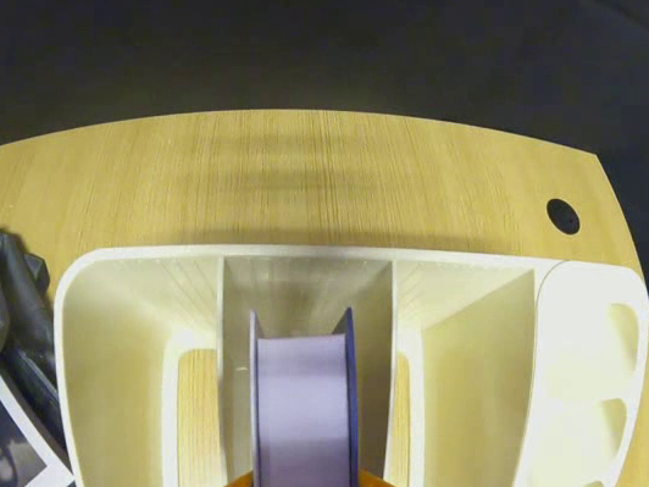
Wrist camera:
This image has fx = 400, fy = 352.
Operator: The spot at (295,103) is how far from the camera? [meters]
Robot: 0.457 m
Operator: The cream bookshelf @ (118,359) is how far from the camera? [meters]
Robot: 0.219 m
Operator: The light wooden tabletop @ (289,176) is how far from the camera? [meters]
Robot: 0.420 m
Operator: The spot at (432,327) is how far from the camera? [meters]
Robot: 0.312 m
Operator: The spot at (556,302) is how far from the camera? [meters]
Robot: 0.190 m
